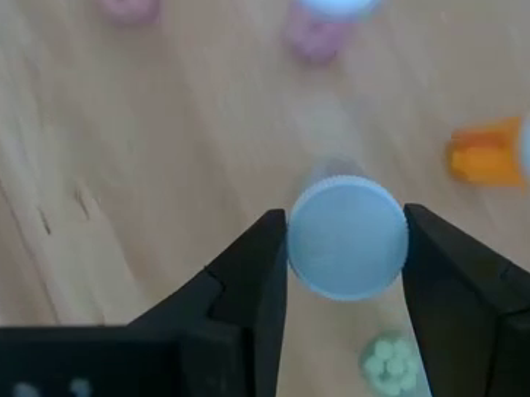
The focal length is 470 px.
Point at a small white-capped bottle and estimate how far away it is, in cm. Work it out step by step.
Position in the image: (348, 238)
Endpoints: (312, 289), (380, 187)
Span in the image = sqrt((380 - 312)^2 + (289 - 187)^2) = 123 px
Physical span ≈ 2.5 cm
Distance from the camera = focal length * physical span / span in the image = 470 * 2.5 / 123 = 9.6 cm
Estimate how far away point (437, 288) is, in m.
0.081
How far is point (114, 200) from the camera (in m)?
0.170
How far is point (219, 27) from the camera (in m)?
0.178
